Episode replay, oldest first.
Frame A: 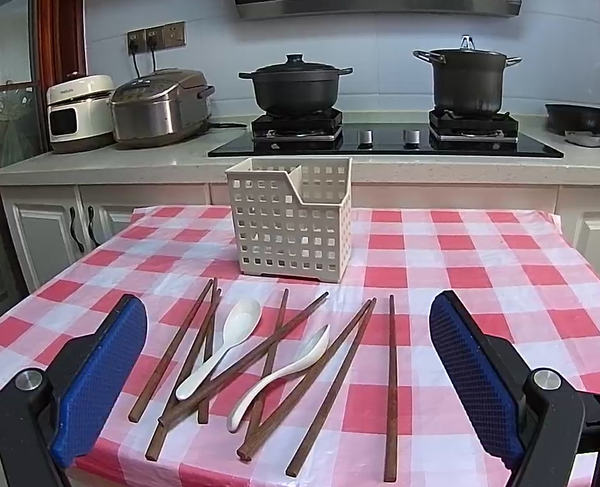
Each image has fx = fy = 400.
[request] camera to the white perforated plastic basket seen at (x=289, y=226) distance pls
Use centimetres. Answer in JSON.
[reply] {"answer_cm": 49.5}
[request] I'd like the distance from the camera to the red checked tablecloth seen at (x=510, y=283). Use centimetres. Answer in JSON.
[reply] {"answer_cm": 46.5}
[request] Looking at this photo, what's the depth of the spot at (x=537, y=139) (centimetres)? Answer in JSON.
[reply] {"answer_cm": 88.4}
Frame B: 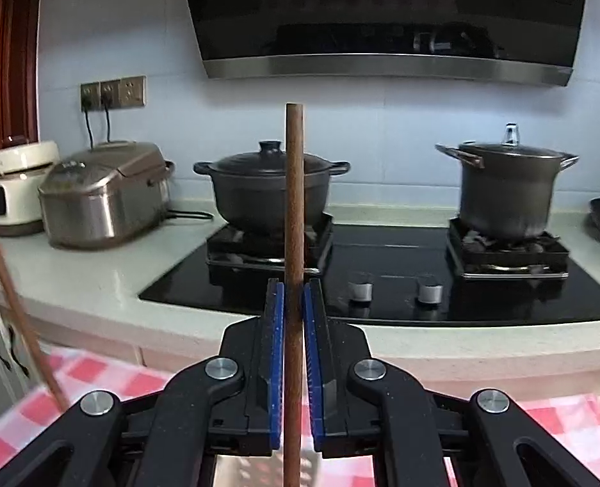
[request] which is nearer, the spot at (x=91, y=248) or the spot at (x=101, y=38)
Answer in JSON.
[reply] {"answer": "spot at (x=91, y=248)"}
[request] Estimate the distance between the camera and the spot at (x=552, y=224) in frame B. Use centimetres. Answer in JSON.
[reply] {"answer_cm": 91.5}
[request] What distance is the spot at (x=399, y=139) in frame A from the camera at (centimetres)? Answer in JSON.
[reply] {"answer_cm": 88.5}
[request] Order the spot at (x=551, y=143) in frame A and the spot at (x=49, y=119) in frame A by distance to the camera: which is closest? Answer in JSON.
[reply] {"answer": "spot at (x=551, y=143) in frame A"}
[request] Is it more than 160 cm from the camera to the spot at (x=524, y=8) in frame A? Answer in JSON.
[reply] {"answer": false}
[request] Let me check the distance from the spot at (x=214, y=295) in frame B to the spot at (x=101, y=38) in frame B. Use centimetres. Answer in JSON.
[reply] {"answer_cm": 94.5}
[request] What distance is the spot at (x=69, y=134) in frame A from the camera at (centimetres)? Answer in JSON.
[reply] {"answer_cm": 106.9}
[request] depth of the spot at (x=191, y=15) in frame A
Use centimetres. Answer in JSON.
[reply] {"answer_cm": 120.9}
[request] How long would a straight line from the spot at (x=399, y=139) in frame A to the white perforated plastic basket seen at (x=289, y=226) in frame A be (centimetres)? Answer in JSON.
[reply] {"answer_cm": 51.2}
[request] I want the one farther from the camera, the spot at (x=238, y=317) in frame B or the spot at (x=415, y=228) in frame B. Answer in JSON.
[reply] {"answer": "spot at (x=415, y=228) in frame B"}
